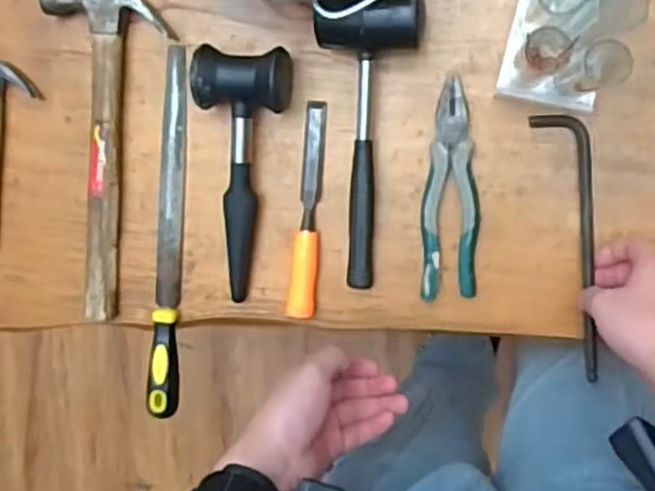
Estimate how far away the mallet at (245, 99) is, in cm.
69.9
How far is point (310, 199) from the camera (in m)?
0.698
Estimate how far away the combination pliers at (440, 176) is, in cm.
67.7
